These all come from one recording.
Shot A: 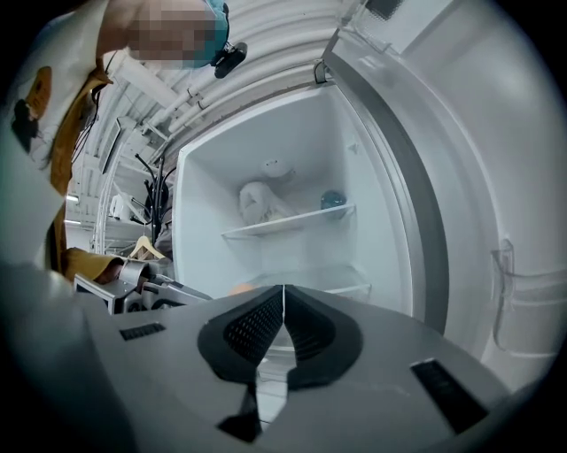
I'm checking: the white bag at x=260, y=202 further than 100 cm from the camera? no
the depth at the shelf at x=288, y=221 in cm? 36.2 cm
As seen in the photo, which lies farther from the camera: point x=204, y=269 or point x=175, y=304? point x=204, y=269
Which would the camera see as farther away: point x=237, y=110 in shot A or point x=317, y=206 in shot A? point x=237, y=110 in shot A
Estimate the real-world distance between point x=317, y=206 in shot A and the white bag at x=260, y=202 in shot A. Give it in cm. 26.6 cm
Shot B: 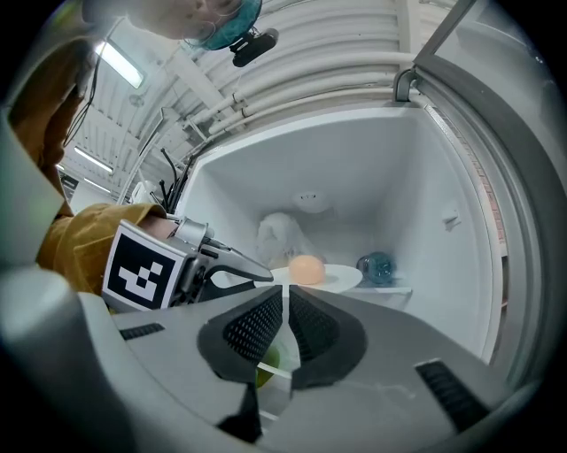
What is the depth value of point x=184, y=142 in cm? 129.7 cm
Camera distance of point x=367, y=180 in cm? 24.0 cm
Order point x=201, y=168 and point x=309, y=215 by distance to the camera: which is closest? point x=201, y=168
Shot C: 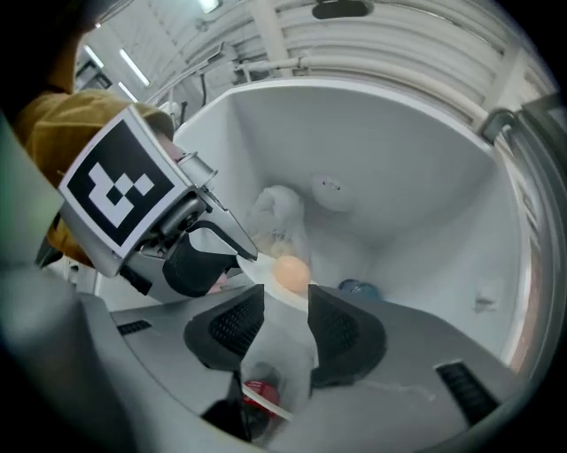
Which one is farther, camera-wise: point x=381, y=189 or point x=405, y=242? point x=405, y=242
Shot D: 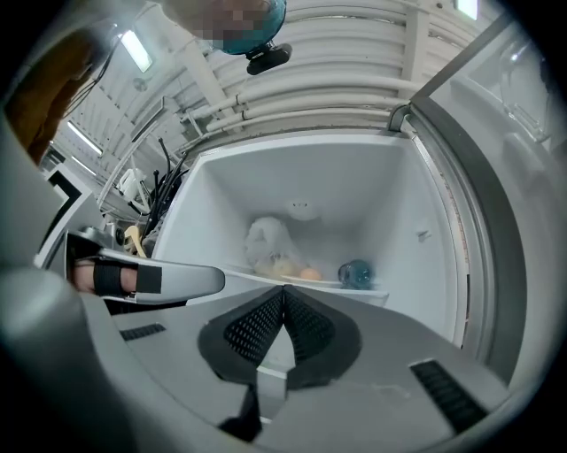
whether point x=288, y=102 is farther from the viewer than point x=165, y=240 yes
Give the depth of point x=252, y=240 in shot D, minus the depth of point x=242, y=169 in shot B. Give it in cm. 14.9 cm
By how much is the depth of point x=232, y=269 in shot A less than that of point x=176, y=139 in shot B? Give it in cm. 80.4 cm
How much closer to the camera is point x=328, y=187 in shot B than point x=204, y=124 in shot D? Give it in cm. 85.4 cm
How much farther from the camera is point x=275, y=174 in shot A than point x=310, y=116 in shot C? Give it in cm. 32.8 cm
